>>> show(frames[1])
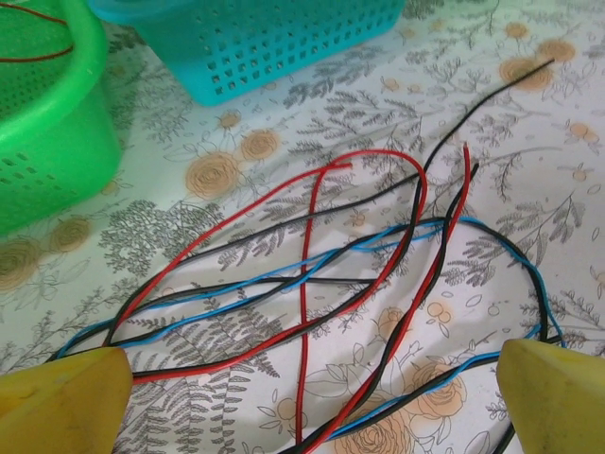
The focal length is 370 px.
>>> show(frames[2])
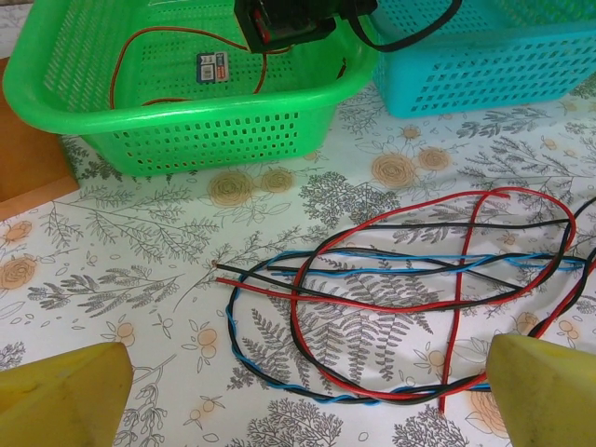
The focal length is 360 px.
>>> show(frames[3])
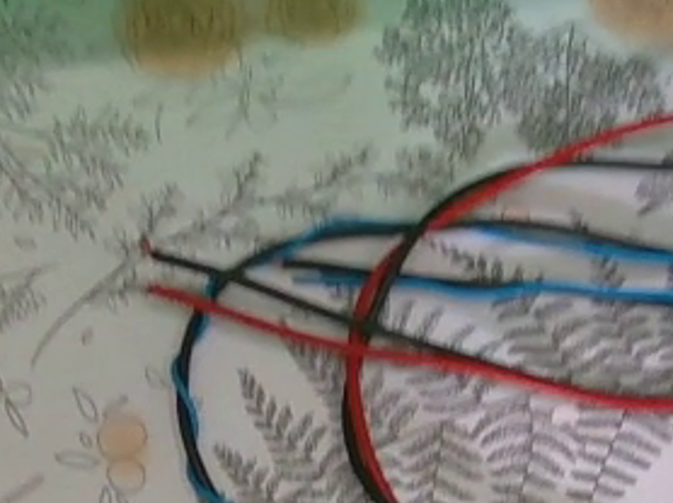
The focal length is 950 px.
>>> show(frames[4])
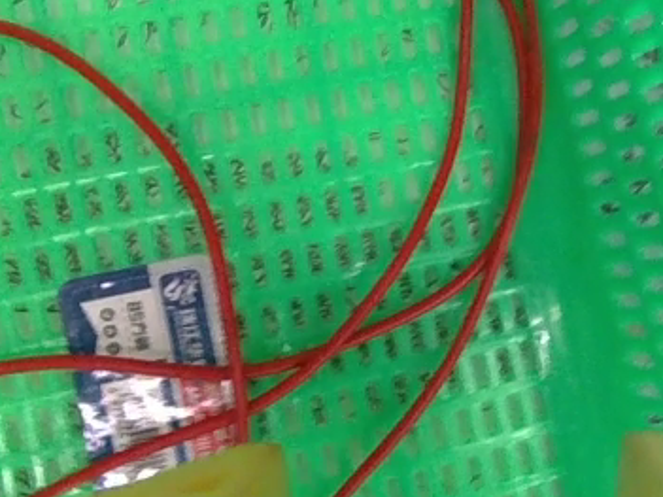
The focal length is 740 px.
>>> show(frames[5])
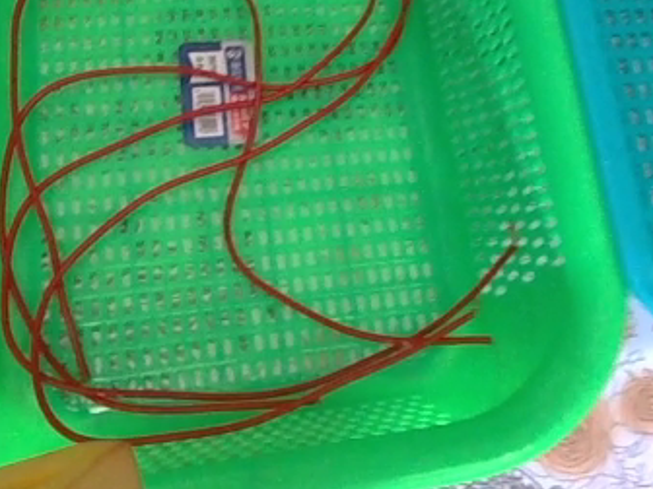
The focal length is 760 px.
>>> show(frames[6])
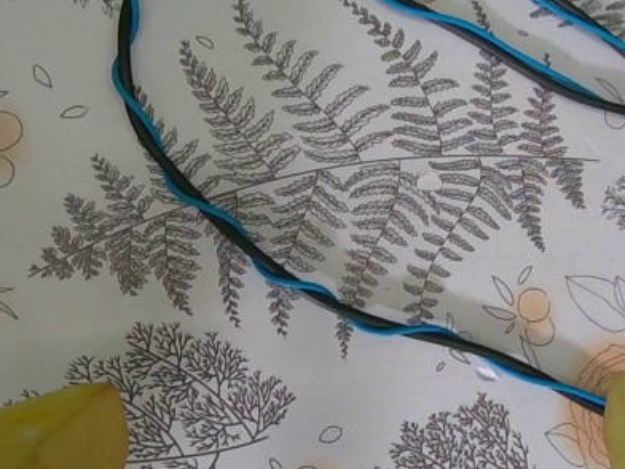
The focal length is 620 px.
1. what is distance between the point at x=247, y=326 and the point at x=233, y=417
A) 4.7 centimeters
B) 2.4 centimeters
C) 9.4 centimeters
B
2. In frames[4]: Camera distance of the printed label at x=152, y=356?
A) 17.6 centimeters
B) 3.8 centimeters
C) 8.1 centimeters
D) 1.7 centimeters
A
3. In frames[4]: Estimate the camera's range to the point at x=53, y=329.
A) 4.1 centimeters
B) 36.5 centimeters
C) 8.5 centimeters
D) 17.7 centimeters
D
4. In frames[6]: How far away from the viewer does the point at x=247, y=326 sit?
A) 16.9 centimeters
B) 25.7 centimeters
A
